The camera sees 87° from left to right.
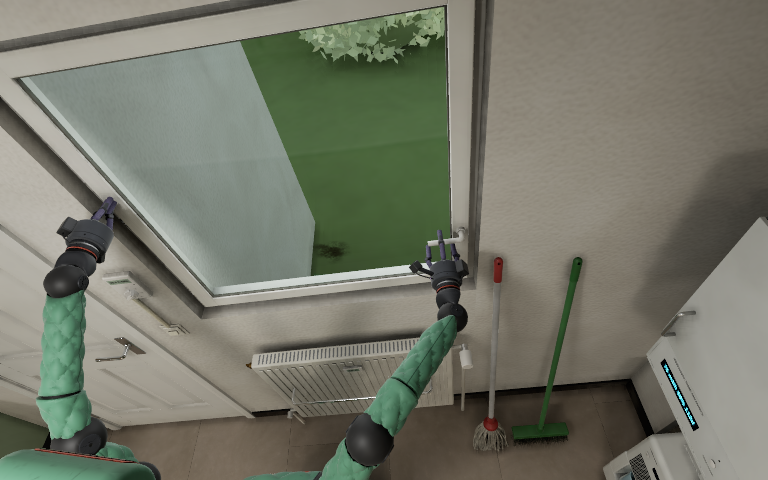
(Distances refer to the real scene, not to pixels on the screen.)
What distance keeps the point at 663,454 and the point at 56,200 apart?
2042 mm

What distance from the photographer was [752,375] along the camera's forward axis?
84.9cm

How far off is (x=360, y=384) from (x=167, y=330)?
812 millimetres

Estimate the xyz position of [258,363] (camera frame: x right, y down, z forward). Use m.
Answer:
(-0.500, 0.492, 1.624)

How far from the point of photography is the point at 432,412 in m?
2.272

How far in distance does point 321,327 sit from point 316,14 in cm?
113.7

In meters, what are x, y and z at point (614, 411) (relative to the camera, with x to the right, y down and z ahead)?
(1.214, 0.903, 2.146)

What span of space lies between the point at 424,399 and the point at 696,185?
1.459 m

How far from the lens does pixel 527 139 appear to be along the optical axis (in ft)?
3.017

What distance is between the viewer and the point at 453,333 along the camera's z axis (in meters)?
0.969

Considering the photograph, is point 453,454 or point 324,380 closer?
point 324,380

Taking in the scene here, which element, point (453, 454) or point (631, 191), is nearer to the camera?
point (631, 191)

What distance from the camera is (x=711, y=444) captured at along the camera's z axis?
40.36 inches

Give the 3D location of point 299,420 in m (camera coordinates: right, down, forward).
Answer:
(-0.487, 1.040, 2.349)

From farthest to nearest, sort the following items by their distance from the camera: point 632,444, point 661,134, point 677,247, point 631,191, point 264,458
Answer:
point 264,458
point 632,444
point 677,247
point 631,191
point 661,134

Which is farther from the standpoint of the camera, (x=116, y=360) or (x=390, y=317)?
(x=116, y=360)

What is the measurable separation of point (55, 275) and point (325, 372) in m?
1.053

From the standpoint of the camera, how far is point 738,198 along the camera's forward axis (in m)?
1.101

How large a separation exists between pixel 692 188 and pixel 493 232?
515mm

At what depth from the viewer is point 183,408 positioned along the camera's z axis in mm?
2260

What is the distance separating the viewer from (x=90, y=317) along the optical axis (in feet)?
4.772

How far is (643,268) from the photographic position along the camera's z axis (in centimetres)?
134.8

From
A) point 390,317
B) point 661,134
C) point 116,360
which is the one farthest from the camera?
point 116,360
